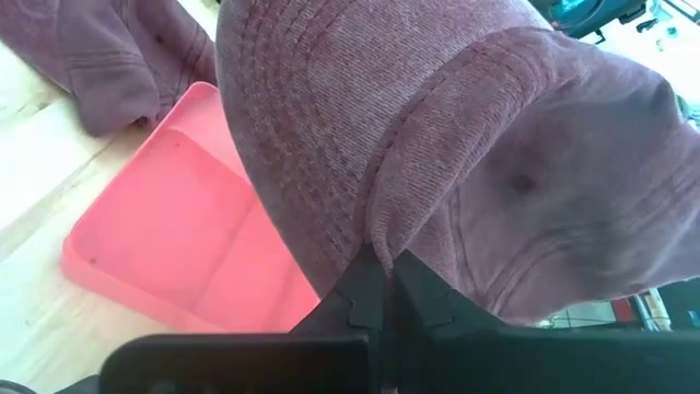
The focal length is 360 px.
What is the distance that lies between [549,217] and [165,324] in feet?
0.93

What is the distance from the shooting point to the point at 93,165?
11.18 inches

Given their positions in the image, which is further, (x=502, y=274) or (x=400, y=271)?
(x=502, y=274)

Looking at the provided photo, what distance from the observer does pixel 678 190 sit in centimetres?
13.7

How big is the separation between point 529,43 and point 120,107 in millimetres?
290

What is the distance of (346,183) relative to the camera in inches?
4.27

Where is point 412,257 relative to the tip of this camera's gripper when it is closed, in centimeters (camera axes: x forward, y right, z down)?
(-1.6, 0.7, -0.3)

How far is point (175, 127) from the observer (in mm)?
352

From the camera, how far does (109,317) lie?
257 millimetres

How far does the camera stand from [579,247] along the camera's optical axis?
0.510 ft

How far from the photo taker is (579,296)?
0.16 metres

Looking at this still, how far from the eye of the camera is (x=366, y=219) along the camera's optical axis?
103mm

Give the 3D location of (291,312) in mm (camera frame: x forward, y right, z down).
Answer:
(380, -60, 120)

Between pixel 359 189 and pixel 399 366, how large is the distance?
0.161 feet

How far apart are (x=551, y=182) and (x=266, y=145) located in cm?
11.7

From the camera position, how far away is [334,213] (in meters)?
0.11

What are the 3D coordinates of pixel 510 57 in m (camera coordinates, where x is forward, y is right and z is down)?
(0.105, 0.049, -0.043)

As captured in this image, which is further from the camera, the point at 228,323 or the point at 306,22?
the point at 228,323

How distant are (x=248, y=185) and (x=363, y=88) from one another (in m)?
0.31

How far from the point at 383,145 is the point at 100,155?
28.4 cm

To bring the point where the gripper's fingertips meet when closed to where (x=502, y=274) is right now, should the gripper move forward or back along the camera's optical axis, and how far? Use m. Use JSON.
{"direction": "forward", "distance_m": 0.045}

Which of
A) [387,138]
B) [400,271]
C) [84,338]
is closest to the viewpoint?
[400,271]

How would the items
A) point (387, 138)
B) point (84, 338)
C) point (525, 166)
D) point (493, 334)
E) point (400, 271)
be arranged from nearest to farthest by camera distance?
1. point (493, 334)
2. point (400, 271)
3. point (387, 138)
4. point (525, 166)
5. point (84, 338)

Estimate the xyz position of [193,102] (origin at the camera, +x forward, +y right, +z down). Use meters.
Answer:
(0.362, -0.159, -0.101)

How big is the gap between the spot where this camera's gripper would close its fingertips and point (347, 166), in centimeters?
3.1

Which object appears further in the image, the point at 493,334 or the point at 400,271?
the point at 400,271

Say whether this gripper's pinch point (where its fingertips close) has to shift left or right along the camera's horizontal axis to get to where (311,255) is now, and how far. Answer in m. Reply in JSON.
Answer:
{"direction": "left", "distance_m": 0.023}
